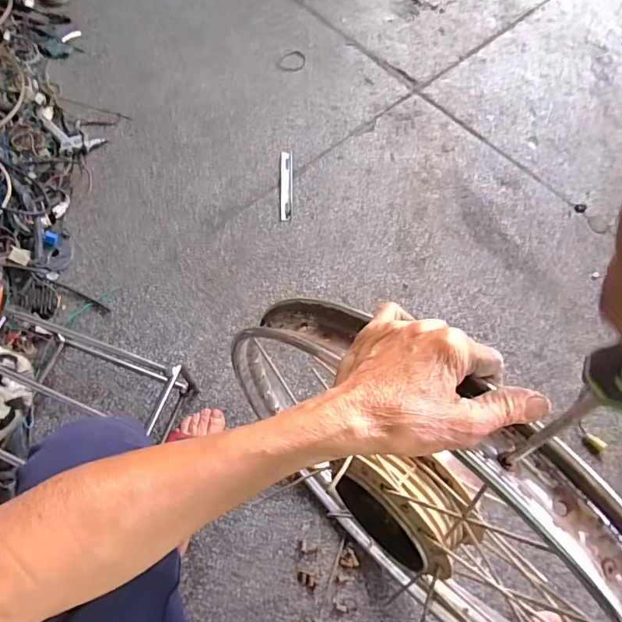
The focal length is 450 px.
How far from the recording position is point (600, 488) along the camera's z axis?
0.941 ft

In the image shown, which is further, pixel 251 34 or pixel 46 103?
pixel 251 34

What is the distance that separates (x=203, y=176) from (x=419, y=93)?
1.800 ft

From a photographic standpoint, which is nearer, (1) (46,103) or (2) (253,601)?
(2) (253,601)

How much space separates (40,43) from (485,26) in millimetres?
1087

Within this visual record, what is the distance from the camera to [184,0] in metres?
1.12

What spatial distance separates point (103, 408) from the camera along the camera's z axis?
69.1 centimetres

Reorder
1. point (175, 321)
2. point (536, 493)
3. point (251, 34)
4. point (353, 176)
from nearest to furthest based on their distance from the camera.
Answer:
point (536, 493) → point (175, 321) → point (353, 176) → point (251, 34)

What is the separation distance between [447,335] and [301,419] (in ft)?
0.32

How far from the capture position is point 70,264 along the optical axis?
2.543ft

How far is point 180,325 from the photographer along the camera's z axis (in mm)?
771

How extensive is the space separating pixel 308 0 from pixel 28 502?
1.32 metres

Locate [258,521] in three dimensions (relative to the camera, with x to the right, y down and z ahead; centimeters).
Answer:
(-8.3, 32.1, 67.1)

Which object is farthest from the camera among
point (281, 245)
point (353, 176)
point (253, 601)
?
point (353, 176)

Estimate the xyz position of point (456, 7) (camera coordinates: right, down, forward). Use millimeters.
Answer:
(363, -779, 1242)

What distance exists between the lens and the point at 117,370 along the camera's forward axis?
72.2 cm

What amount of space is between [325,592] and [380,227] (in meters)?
0.64

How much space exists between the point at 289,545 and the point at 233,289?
0.43 metres

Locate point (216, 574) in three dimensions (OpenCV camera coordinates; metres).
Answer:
(-0.141, 0.386, 0.635)

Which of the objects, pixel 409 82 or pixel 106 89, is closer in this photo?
pixel 106 89

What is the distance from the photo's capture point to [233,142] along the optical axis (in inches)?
37.64

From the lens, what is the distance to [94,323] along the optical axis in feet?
2.45

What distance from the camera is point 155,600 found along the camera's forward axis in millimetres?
286
